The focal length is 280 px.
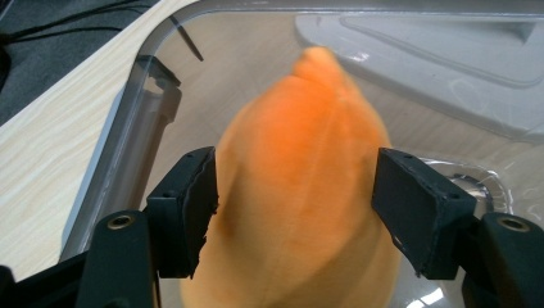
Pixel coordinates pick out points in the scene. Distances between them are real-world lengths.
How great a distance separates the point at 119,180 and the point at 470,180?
22.9 centimetres

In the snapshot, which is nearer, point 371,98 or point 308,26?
point 371,98

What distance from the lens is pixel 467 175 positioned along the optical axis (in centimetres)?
20.6

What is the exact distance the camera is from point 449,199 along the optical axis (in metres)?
0.067

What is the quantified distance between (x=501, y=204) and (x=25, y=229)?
39.8 centimetres

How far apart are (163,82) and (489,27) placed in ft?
0.893

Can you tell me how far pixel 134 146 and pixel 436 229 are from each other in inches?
4.73

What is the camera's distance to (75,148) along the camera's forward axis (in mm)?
274

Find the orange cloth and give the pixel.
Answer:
[302,159]

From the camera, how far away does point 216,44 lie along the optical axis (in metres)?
0.283

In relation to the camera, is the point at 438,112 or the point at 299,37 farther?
the point at 299,37

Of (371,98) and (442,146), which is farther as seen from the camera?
(371,98)

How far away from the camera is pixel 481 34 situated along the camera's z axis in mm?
238

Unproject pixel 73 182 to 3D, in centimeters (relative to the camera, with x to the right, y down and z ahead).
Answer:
(-18.8, 2.7, 26.2)

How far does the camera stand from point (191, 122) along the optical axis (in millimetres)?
260

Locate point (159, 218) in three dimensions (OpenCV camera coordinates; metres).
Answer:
(-0.028, 0.016, 0.068)

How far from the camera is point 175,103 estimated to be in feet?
0.468

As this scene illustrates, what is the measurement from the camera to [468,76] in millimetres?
229
